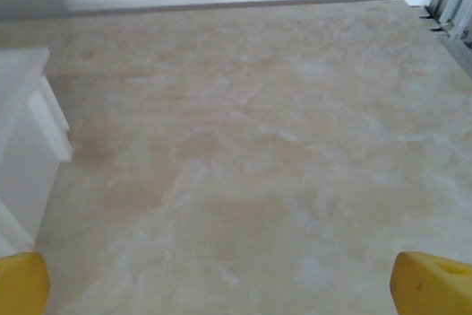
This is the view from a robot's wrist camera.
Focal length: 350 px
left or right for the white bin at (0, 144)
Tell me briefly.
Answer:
Easy: left.
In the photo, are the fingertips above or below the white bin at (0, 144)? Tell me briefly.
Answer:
In the photo, the fingertips are below the white bin at (0, 144).
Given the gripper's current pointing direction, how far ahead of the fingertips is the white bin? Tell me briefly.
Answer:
Approximately 3.8 inches.
